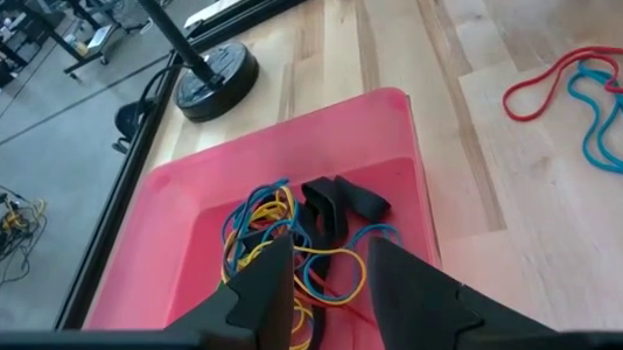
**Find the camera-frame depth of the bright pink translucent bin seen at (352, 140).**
0.305m

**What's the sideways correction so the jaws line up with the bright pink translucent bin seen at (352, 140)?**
0.034m right

